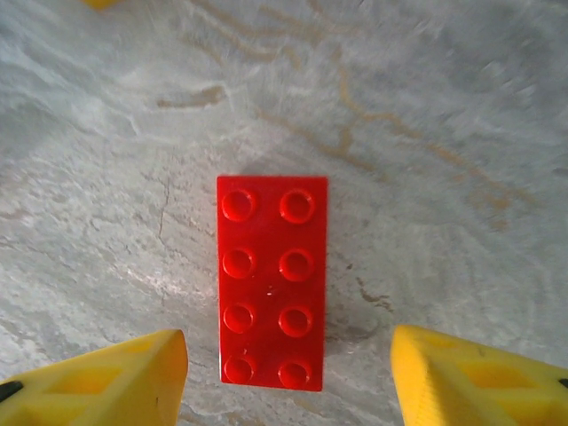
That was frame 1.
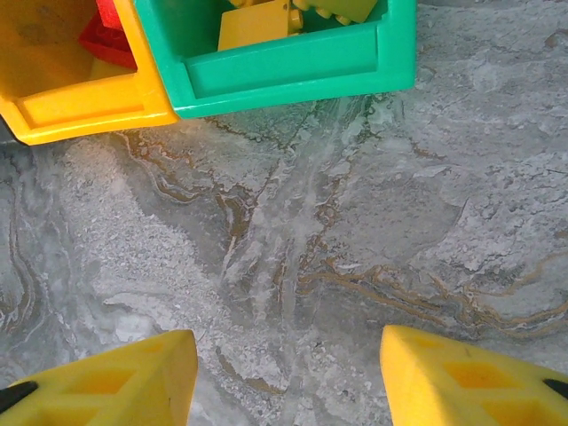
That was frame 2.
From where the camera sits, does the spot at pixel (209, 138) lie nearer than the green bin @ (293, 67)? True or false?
False
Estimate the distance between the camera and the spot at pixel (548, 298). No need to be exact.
133 millimeters
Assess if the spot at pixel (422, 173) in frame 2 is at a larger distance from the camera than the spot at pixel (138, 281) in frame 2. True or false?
False
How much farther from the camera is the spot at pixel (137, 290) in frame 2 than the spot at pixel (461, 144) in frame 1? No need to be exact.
93 millimeters
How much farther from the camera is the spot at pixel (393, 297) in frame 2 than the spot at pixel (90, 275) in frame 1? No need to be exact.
24 millimeters
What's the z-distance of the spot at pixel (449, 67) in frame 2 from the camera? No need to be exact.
174 millimeters
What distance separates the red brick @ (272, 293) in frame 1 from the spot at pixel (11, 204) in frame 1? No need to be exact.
108 millimeters
